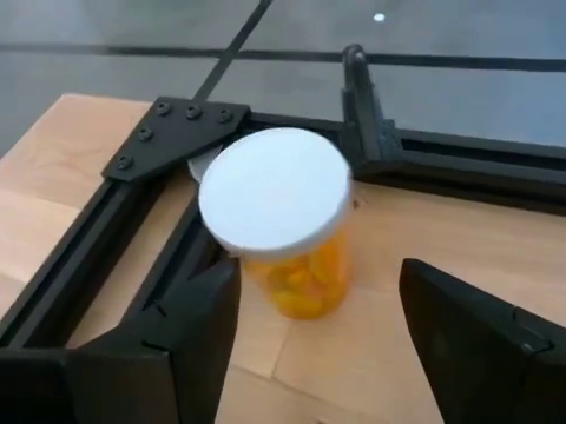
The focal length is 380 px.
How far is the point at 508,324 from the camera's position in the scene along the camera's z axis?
6.8 centimetres

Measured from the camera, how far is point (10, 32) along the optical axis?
2.566m

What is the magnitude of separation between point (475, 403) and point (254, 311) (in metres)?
0.105

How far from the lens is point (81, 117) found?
0.907ft

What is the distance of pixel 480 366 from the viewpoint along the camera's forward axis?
0.070 metres

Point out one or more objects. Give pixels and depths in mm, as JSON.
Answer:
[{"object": "wide white cap", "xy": [283, 224], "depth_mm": 106}]

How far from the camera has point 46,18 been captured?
101.23 inches

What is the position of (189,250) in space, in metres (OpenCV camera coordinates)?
(-0.041, 0.017, 0.167)

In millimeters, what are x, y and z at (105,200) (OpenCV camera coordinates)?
(-91, -6, 196)

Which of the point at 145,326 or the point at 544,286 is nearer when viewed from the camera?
the point at 145,326

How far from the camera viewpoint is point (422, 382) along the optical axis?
136 millimetres

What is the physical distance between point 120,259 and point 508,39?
70.98 inches

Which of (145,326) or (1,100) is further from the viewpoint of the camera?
(1,100)

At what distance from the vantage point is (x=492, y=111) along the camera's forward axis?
1321mm

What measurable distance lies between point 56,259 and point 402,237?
16.0cm

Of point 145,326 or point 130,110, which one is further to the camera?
point 130,110

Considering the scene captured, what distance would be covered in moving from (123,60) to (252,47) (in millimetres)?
732

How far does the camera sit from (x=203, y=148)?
0.196 m
